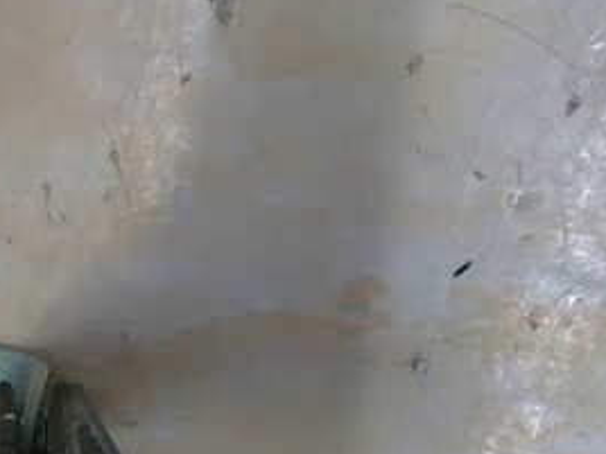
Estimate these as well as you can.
- What distance is the point at (276, 380) from the camera at, in mm? A rough figure will do. Leave out the unit.
= 143
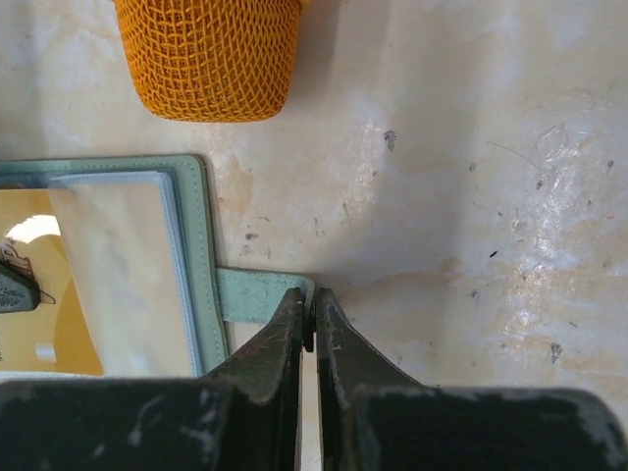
- What distance is the point at (52, 77) from the camera at, in mm? A rough figure will do. Leave out the unit.
= 163
